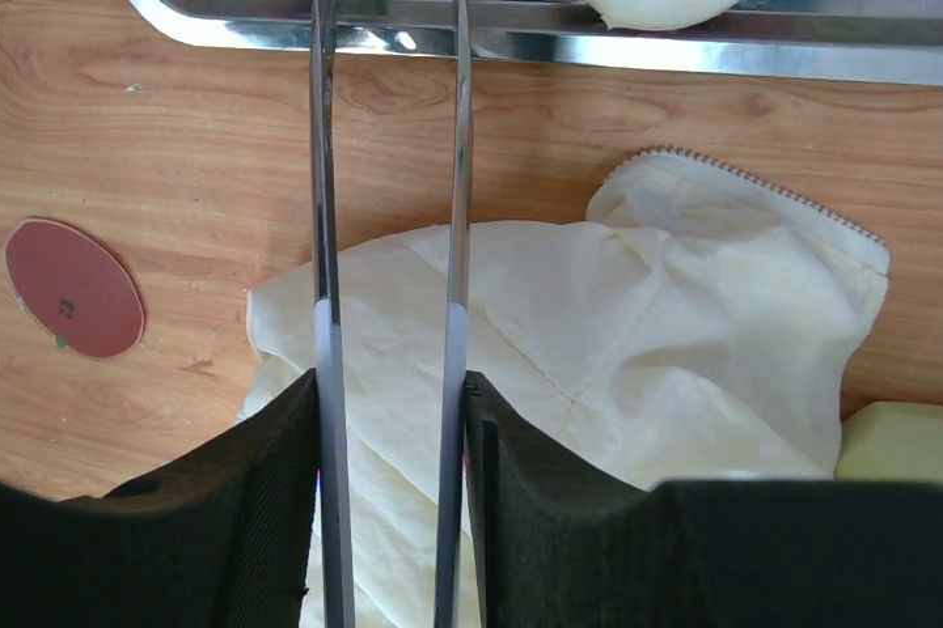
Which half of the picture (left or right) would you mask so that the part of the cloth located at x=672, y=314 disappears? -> right
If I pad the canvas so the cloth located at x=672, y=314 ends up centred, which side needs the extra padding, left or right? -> right
